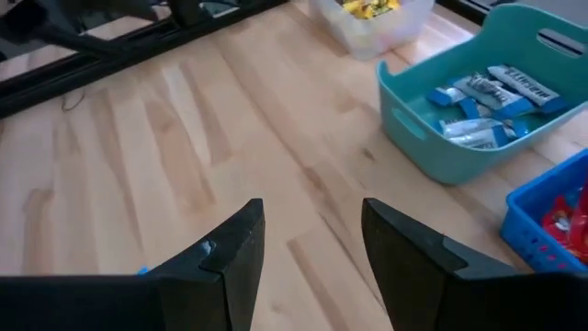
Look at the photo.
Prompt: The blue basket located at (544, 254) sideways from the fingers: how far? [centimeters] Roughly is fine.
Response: Right: 17 centimetres

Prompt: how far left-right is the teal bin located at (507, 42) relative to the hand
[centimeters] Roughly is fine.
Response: Right: 24 centimetres

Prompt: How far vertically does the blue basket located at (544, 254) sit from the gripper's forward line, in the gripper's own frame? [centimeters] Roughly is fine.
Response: Down: 8 centimetres

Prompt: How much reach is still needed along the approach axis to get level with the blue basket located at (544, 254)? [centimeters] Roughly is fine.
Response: 9 centimetres

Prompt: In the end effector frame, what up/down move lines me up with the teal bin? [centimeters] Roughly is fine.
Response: Up: 7 centimetres

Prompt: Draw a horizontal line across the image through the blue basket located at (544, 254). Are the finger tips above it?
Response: Yes

